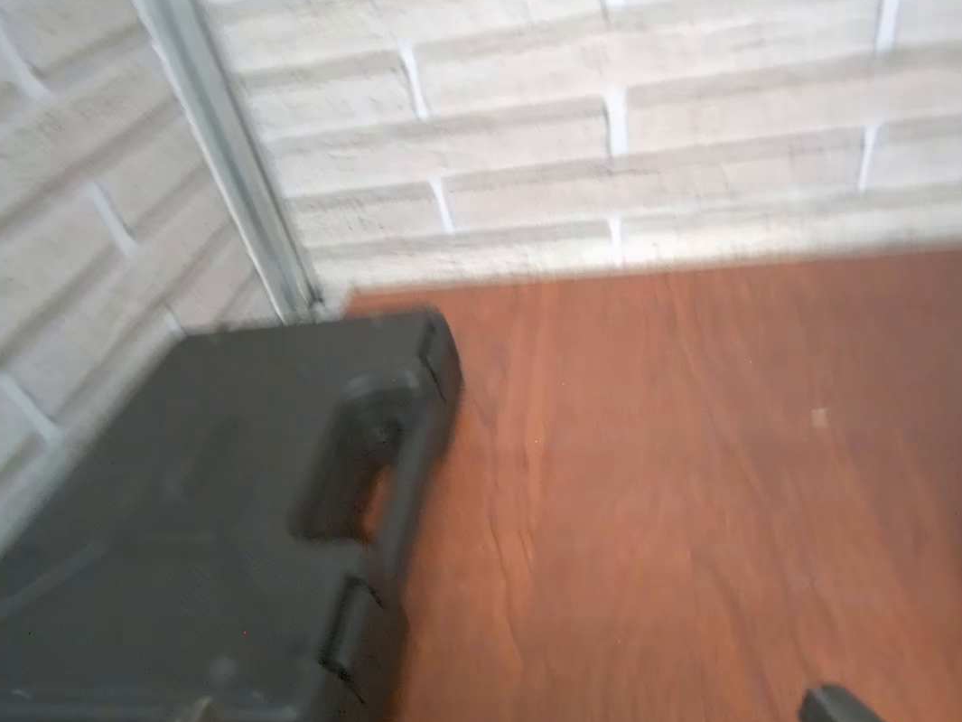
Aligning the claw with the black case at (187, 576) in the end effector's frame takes 12 cm left and 8 cm down.
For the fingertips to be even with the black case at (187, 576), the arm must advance 10 cm.
